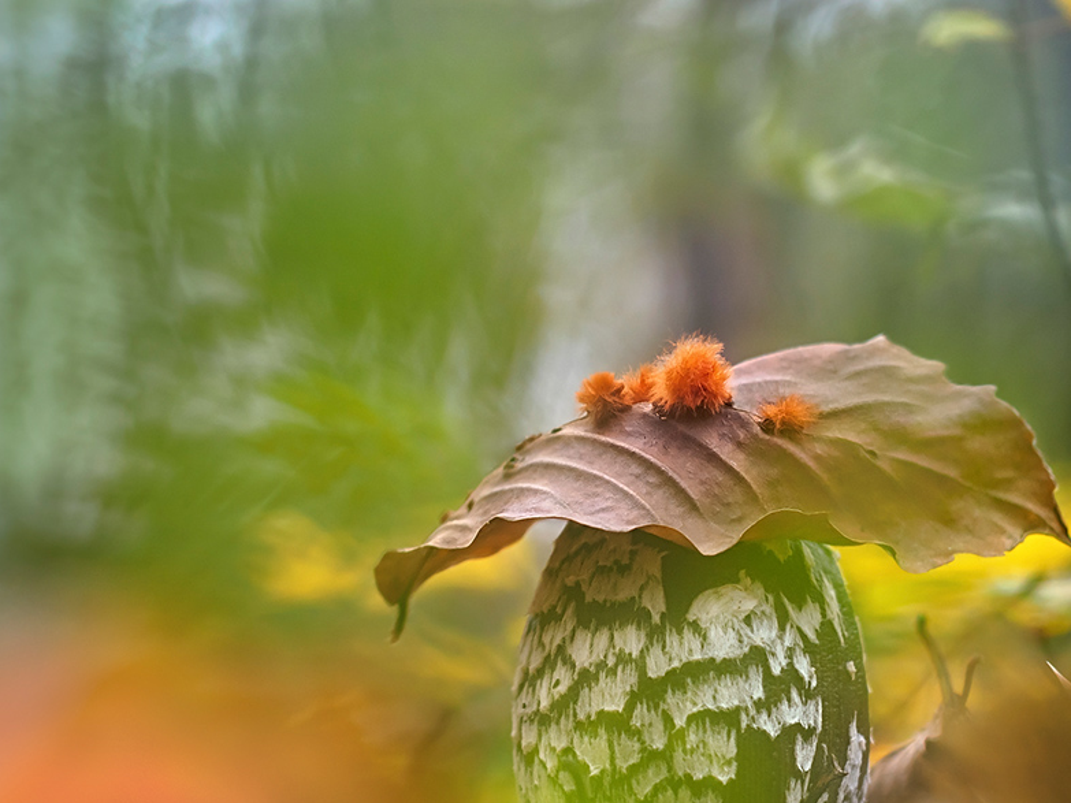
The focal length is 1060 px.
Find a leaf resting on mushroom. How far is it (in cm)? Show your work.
Pixel: (774, 482)
Endpoints: (382, 560), (1032, 442)
Span in the image = sqrt((1032 - 382)^2 + (560 - 442)^2) = 661 px
Real span: about 8.0 cm
Distance from the camera = focal length * real span / span in the image = 1060 * 8.0 / 661 = 12.8 cm
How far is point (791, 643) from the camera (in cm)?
13.7
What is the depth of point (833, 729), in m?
0.139
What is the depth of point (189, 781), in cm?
6.9
